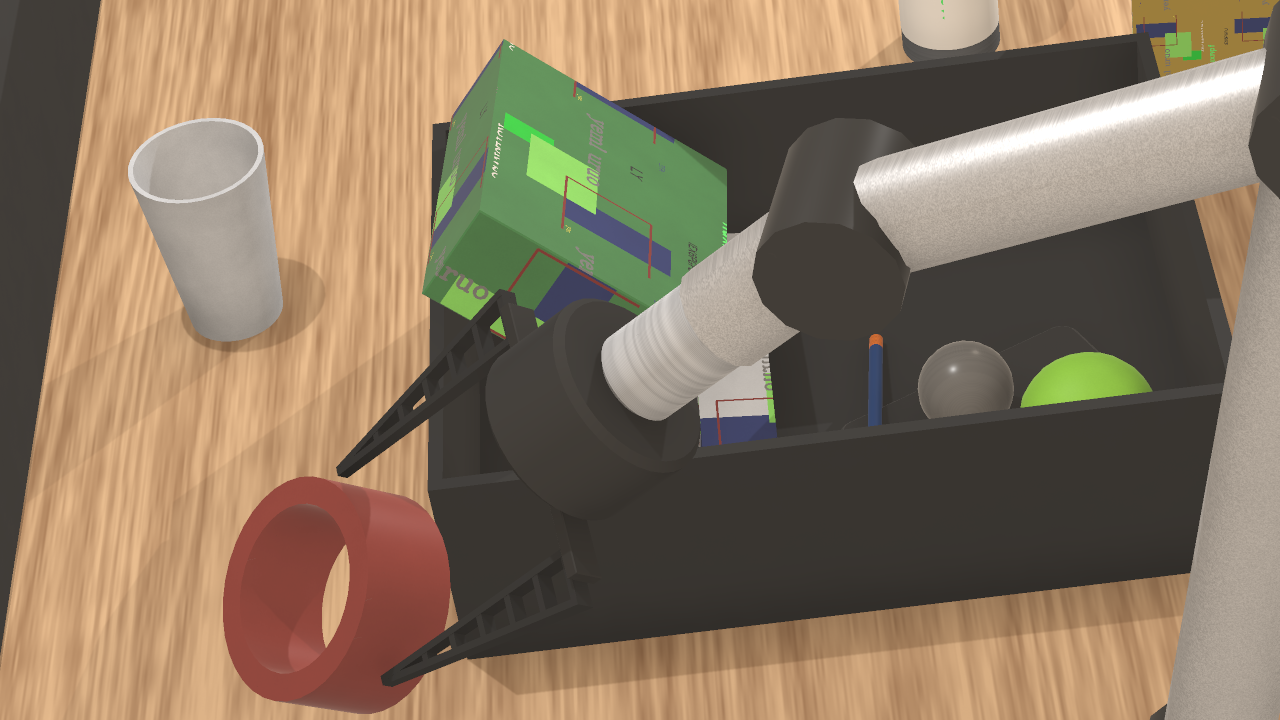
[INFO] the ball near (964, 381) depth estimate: 6 ft
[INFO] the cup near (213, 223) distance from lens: 6 ft
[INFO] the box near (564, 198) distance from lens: 5 ft
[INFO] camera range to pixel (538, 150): 6 ft
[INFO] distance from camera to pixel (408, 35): 7 ft
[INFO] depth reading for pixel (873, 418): 6 ft
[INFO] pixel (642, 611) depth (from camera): 5 ft
